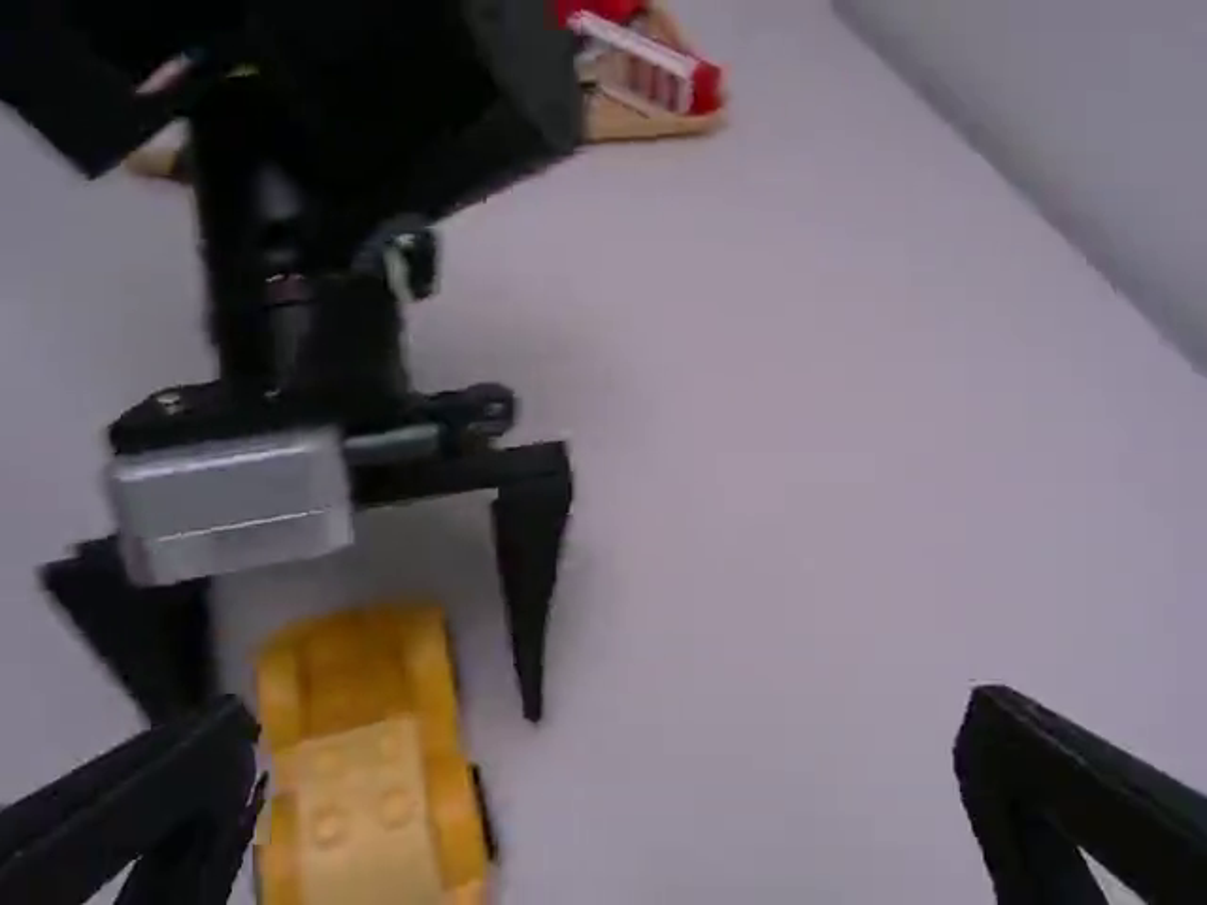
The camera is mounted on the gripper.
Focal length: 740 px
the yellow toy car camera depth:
190 millimetres
